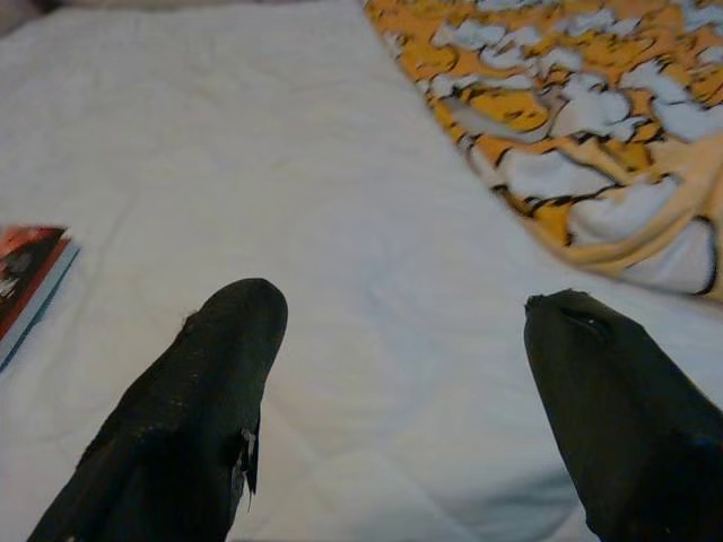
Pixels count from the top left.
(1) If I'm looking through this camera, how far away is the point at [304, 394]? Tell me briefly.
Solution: Close to 289mm.
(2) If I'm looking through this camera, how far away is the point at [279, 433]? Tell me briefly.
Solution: Close to 273mm.
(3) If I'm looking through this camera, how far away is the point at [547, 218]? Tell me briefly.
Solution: Close to 385mm.
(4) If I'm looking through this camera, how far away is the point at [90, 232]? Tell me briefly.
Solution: Close to 409mm.
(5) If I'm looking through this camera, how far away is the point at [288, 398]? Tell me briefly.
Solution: Close to 288mm.
